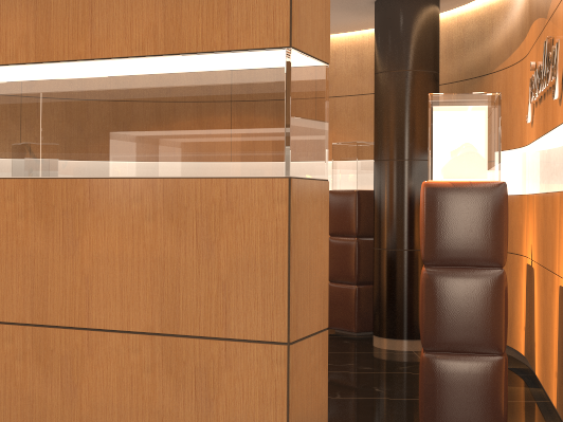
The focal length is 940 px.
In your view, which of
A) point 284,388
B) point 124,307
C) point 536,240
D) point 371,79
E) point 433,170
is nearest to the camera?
point 284,388

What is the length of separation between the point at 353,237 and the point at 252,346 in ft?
22.4

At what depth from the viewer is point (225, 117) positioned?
2988 mm

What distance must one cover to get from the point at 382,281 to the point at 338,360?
103cm

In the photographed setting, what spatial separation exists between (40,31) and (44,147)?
41cm

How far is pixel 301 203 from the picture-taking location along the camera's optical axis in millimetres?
3001

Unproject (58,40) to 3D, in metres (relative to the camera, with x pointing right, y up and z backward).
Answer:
(-0.77, 0.59, -3.20)

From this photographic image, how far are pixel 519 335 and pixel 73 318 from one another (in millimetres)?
5783

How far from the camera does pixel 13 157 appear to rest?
3.27m

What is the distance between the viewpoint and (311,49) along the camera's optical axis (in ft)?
10.1

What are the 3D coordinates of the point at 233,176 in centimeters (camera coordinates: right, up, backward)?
(-15, 11, -298)

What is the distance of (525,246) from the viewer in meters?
7.96

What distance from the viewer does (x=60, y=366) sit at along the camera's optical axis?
3.20 m

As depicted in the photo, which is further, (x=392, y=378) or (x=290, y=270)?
(x=392, y=378)

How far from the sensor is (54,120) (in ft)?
10.5

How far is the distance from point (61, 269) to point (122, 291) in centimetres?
25

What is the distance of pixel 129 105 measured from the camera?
3.11m

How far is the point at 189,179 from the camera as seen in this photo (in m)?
3.03

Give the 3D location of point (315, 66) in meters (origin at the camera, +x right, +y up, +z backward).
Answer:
(0.11, 0.49, -3.15)

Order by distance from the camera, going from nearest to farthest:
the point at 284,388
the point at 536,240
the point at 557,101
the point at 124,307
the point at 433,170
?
1. the point at 284,388
2. the point at 124,307
3. the point at 433,170
4. the point at 557,101
5. the point at 536,240

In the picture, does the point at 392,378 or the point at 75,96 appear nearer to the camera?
the point at 75,96

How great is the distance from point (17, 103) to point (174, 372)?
110 centimetres

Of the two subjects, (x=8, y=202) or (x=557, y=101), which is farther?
(x=557, y=101)
